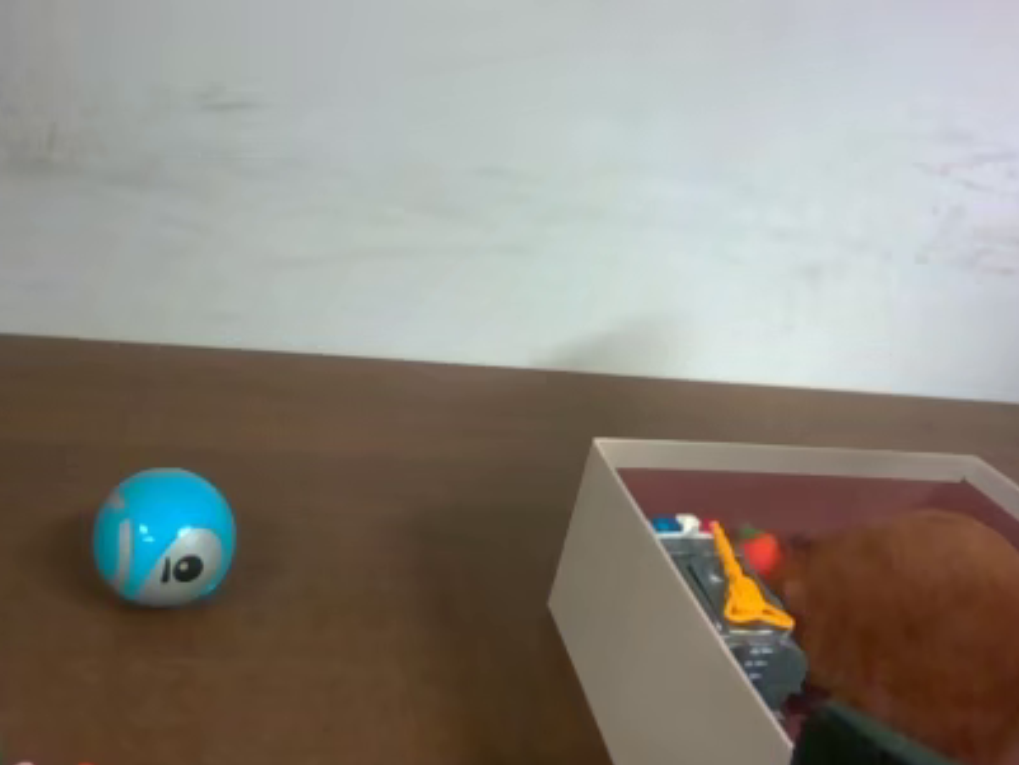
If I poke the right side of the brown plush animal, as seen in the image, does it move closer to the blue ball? Yes
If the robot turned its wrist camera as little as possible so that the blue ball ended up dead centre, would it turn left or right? Left
